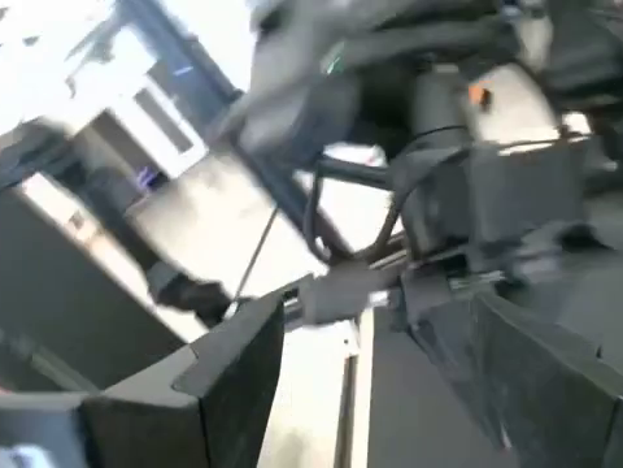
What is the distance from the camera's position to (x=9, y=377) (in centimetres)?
167.7

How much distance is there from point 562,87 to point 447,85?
259mm

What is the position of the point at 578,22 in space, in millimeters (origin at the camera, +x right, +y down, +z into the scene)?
(251, -198, 379)

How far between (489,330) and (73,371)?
85.96 inches

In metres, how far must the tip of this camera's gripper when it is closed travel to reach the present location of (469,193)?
0.100

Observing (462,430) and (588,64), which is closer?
(462,430)

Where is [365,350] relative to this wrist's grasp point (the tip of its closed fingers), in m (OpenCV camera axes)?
(0.047, 0.118, 0.383)

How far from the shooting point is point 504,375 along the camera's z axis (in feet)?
0.280

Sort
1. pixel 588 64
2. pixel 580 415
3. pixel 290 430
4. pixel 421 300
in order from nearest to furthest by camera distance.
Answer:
pixel 580 415 → pixel 421 300 → pixel 588 64 → pixel 290 430

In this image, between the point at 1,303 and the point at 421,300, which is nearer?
the point at 421,300

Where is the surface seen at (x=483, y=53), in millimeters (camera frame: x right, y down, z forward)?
(101, -105, 240)

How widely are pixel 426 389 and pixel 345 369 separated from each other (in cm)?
11.5

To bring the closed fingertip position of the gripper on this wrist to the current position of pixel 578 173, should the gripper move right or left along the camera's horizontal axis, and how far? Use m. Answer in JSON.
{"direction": "right", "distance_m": 0.088}

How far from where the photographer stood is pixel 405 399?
40.3 cm

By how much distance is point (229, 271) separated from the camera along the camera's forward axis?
10.661 ft

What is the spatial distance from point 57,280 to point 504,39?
2202mm

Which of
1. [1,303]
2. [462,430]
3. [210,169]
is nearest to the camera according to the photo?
[462,430]

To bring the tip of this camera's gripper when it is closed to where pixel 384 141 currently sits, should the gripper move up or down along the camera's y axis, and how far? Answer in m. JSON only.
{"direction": "up", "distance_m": 0.070}

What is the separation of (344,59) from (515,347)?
0.521 ft

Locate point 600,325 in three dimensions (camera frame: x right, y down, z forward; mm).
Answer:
(243, 77, 336)

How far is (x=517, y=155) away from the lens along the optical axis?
0.509ft

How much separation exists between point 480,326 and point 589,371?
36 mm

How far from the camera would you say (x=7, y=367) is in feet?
5.535

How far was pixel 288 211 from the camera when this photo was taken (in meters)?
0.524

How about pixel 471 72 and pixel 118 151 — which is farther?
pixel 118 151

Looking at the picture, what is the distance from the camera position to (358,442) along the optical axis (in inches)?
15.71

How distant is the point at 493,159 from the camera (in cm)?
16.6
